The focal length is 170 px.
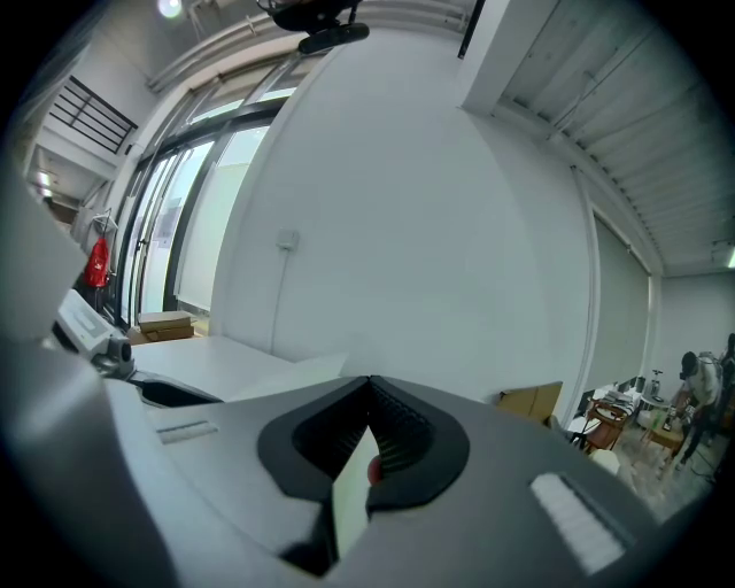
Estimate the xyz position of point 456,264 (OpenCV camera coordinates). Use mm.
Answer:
(372, -116, 703)

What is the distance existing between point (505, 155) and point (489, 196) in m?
0.41

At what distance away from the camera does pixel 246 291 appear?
70.5 centimetres

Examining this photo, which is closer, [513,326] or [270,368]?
[270,368]

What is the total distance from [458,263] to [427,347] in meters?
0.39

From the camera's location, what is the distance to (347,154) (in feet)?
2.38

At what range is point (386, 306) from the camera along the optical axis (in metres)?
0.70

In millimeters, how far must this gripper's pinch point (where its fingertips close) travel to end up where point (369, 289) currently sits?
597

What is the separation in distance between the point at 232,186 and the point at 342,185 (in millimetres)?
1154

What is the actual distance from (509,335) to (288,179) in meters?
1.32

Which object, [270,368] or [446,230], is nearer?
[270,368]

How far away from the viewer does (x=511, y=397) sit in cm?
63.9

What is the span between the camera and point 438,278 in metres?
0.70

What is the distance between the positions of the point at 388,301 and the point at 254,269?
0.63 m

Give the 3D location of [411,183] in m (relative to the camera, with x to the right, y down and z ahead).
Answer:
(0.191, -0.504, 0.719)

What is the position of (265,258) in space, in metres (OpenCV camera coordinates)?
(-0.477, -0.148, 0.712)

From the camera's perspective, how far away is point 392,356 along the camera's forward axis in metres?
0.68

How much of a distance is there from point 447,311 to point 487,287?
0.23 meters

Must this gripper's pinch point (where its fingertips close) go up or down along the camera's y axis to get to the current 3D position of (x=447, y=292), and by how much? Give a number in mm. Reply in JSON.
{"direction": "up", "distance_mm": 49}

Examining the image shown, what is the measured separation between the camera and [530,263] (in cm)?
70.5

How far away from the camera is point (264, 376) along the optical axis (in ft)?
1.57

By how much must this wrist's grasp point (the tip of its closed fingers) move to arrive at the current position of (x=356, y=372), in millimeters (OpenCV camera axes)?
(-52, 285, 574)

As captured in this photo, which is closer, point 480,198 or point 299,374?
point 299,374

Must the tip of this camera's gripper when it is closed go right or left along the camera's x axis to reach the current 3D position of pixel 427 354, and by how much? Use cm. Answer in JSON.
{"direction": "right", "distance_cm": 24.6}

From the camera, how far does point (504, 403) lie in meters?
0.63
